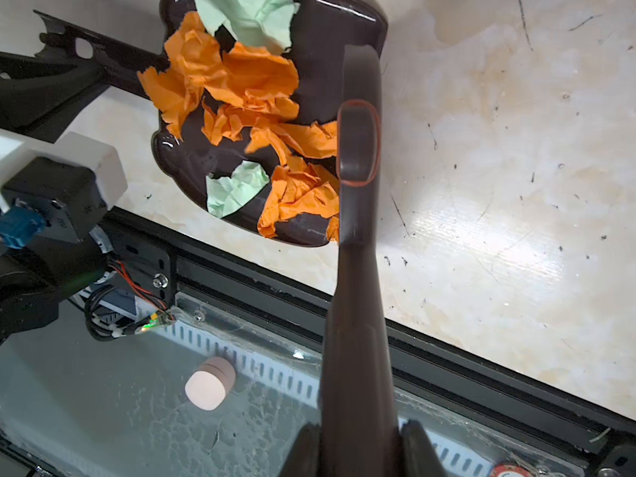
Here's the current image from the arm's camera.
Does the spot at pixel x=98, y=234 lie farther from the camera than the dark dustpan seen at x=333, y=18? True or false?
True
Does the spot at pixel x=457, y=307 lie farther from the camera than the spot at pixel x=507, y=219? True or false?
True
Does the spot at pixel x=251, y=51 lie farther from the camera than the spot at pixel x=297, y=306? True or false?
False
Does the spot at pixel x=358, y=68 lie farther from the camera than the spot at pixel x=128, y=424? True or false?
False
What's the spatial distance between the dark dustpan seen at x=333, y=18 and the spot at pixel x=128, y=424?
The distance is about 22.0 inches.
